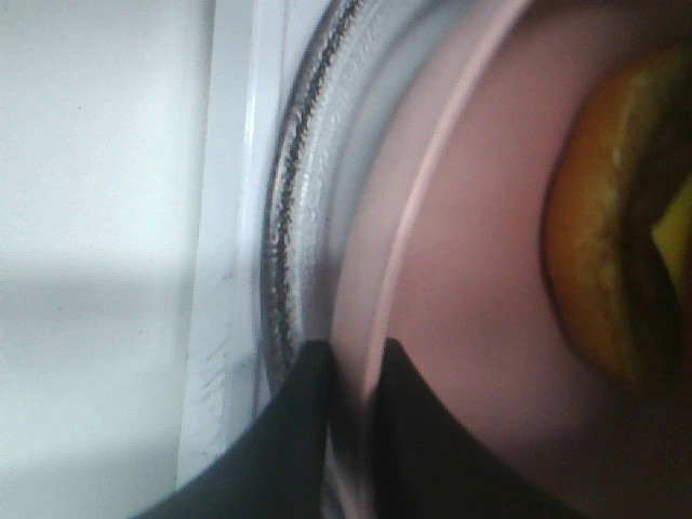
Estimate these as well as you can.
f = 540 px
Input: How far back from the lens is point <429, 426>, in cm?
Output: 8.3 cm or so.
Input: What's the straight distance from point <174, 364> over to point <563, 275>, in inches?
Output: Around 4.8 in, point to point.
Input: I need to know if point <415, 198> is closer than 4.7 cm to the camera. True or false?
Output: false
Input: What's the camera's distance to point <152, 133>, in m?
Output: Its depth is about 0.164 m.
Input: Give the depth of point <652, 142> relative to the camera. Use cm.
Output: 15.0 cm.
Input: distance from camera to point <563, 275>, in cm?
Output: The camera is 15.7 cm from point <563, 275>.
